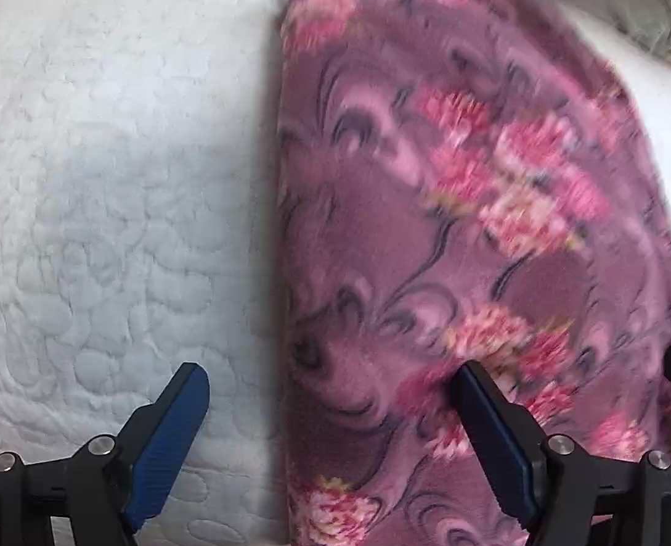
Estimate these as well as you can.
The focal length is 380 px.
Distance between pixel 355,126 and pixel 183,268 please
Answer in mm. Leave out the unit. Answer: 76
farther from camera: pixel 185,518 or pixel 625,191? Answer: pixel 625,191
How much distance separates the camera from pixel 500,160? Answer in mm. Leave out the unit. Answer: 118
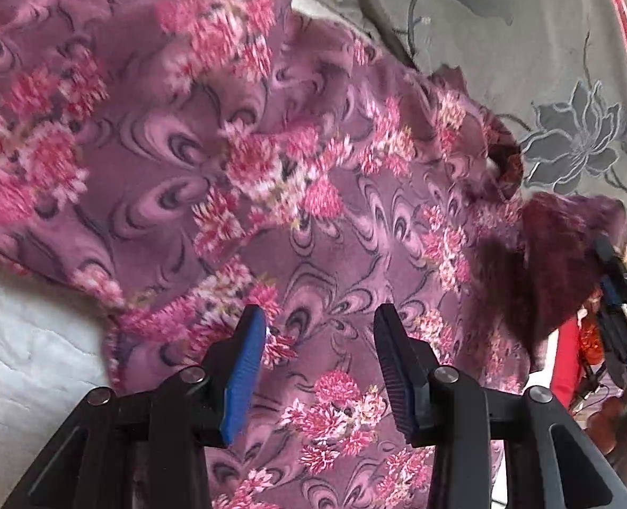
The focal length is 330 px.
Distance between pixel 548,79 and pixel 129,151 please
Answer in mm. Leave out the unit. Answer: 318
farther from camera: pixel 129,151 or pixel 417,305? Answer: pixel 417,305
How much distance separates the camera from pixel 285,498? Answer in mm. Leave out the unit. Answer: 127
